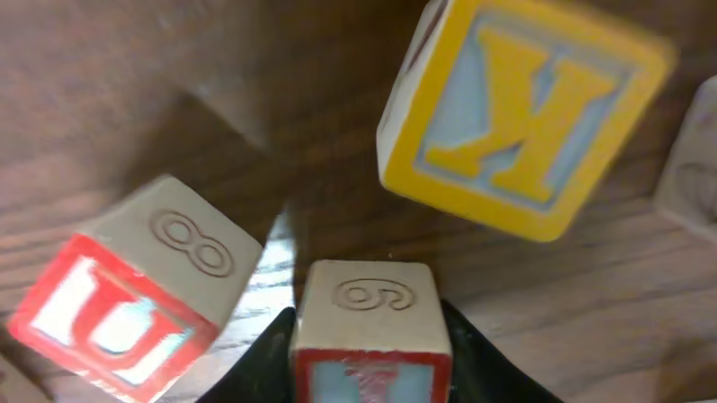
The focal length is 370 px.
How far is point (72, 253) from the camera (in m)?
0.061
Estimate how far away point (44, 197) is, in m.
0.091
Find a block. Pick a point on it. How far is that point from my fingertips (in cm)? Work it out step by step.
Where the fingertips would meet: at (354, 333), depth ~ 9.5 cm
Block: at (128, 306), depth ~ 6.5 cm
Ahead = object depth - fingertip depth = 6.5 - 9.5 = -3.0 cm
Right of the fingertips ~ -4.0 cm
Down from the fingertips ~ -1.6 cm
Distance = sqrt(ahead**2 + right**2 + down**2) = sqrt((-3.0)**2 + (-4.0)**2 + (-1.6)**2) = 5.2 cm
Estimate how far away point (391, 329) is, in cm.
7.0
